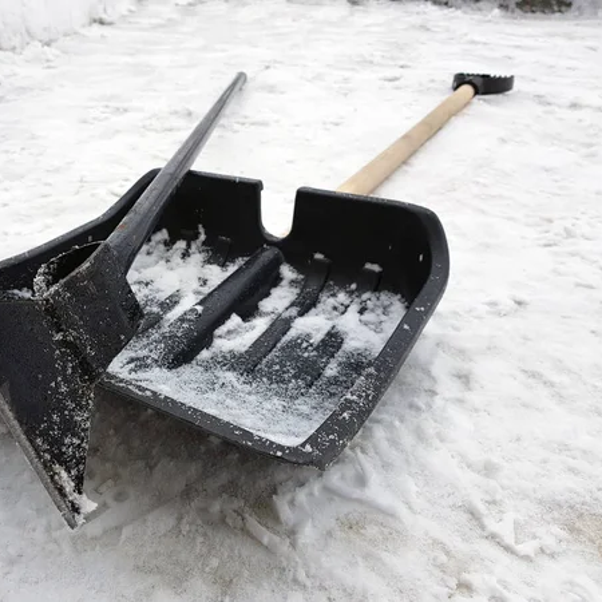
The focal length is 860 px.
- distance from camera to the wooden handle? (in cm)
- 135.2 cm
- For this image, determine the depth of the point at column 476, row 431. (in cm)
- 82.5 cm
- Is it the case that the point at column 170, row 442 is closer to the camera than the point at column 329, row 210?
- yes
- depth from camera for the point at column 252, row 202
(in cm)
- 103.4 cm
